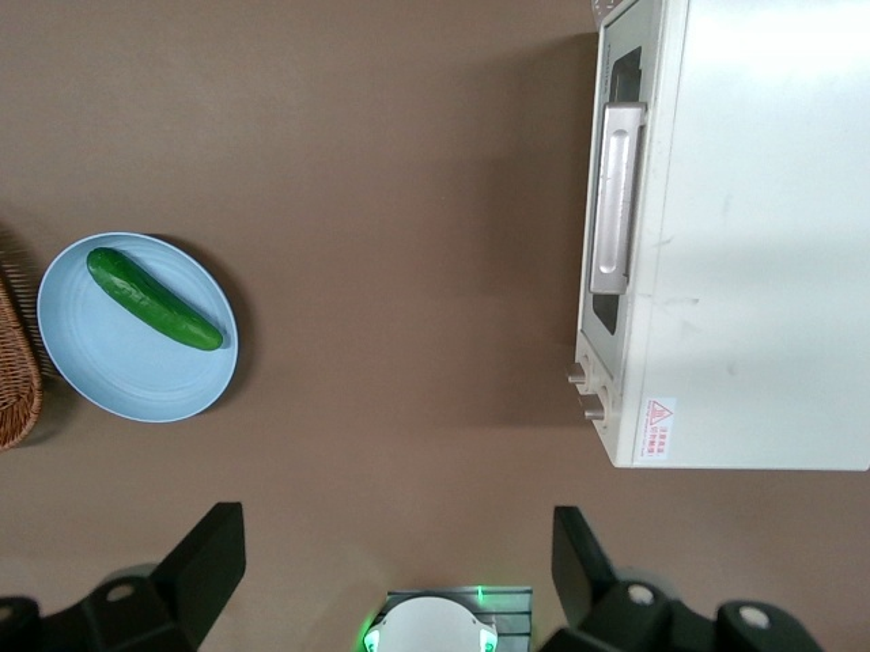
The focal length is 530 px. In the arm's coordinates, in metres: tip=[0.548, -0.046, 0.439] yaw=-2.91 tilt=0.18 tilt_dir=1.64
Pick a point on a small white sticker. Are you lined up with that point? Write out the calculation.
Small white sticker: at (661, 414)
Where the gripper would land: (443, 255)
Gap right in the image ≈ 0.170 m
Gap up in the image ≈ -0.093 m
Image right, in the arm's axes = (cos(yaw), sin(yaw)) = (cos(-2.91), sin(-2.91)) = (-0.973, -0.230)
Image up, in the arm's axes = (-sin(yaw), cos(yaw)) = (0.230, -0.973)
Move = gap right × image right + gap up × image up = 0.170 × (-0.973, -0.230) + (-0.093) × (0.230, -0.973) = (-0.187, 0.051) m
Target = tip + move = (0.548, -0.046) + (-0.187, 0.051) = (0.361, 0.005) m
Distance to move = √((-0.187)² + 0.051²) = 0.194 m
Lined up (within 0.02 m)? 0.194 ≥ 0.02, so no
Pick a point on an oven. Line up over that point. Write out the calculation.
Oven: at (761, 231)
Where the gripper would land: (443, 255)
Gap right in the image ≈ 0.224 m
Gap up in the image ≈ 0.047 m
Image right, in the arm's axes = (cos(yaw), sin(yaw)) = (cos(-2.91), sin(-2.91)) = (-0.973, -0.230)
Image up, in the arm's axes = (-sin(yaw), cos(yaw)) = (0.230, -0.973)
Move = gap right × image right + gap up × image up = 0.224 × (-0.973, -0.230) + 0.047 × (0.230, -0.973) = (-0.207, -0.097) m
Target = tip + move = (0.548, -0.046) + (-0.207, -0.097) = (0.341, -0.143) m
Distance to move = √((-0.207)² + (-0.097)²) = 0.229 m
Lined up already (within 0.02 m)? 0.229 ≥ 0.02, so no
